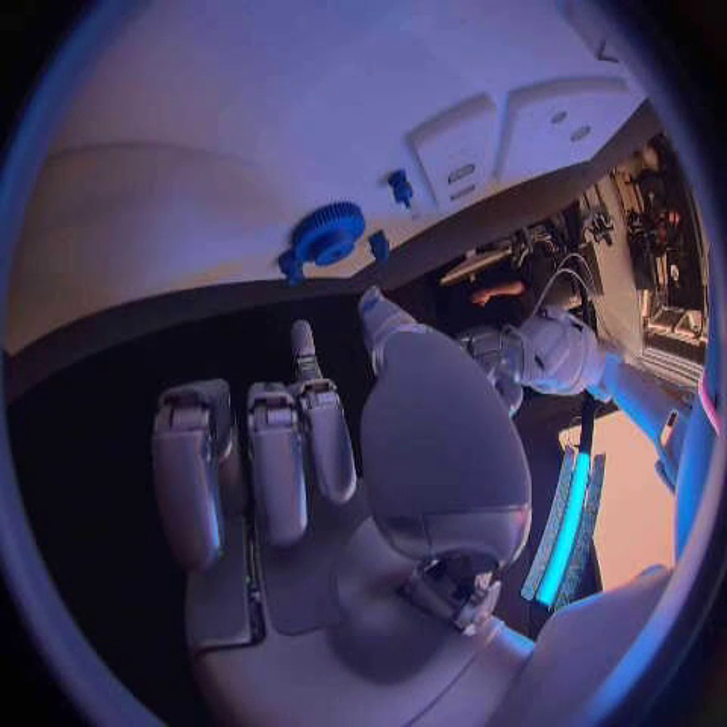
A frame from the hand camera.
depth separation the surface at (300, 230) to the surface at (499, 199) (m)	0.072
depth reading for the gear at (326, 234) (m)	0.137
the surface at (273, 256) distance from lens (m)	0.155
closest to lens, the surface at (429, 223) or the surface at (262, 193)	surface at (262, 193)
